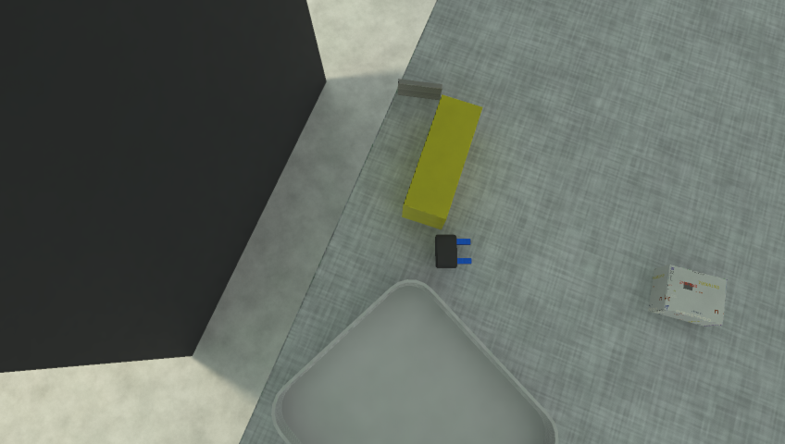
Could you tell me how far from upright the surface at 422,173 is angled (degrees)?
90

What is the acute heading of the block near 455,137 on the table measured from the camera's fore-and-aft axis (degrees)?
18

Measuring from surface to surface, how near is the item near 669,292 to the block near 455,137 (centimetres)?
24.3

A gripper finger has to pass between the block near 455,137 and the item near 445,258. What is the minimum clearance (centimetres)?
0.8

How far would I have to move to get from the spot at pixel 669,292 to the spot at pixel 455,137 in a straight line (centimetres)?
28.1

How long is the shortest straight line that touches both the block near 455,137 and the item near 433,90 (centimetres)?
2.0

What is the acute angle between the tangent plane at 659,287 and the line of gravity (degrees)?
0

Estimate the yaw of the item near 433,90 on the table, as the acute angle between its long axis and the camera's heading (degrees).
83

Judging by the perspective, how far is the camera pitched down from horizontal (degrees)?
76

